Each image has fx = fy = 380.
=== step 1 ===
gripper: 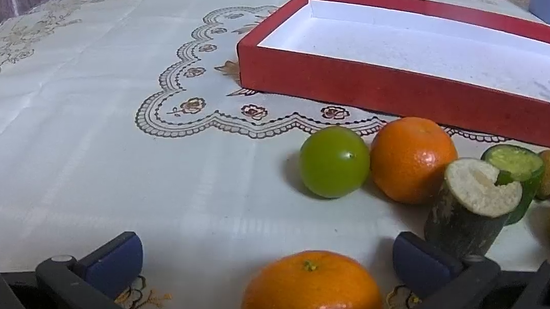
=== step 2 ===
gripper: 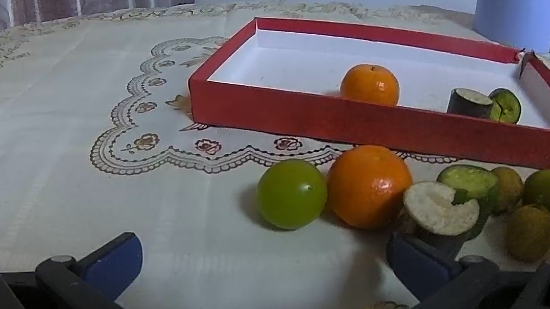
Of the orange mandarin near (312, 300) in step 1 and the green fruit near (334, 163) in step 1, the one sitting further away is the green fruit.
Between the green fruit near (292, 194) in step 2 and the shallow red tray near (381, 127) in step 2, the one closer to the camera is the green fruit.
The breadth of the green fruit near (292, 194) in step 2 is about 3.3 cm.
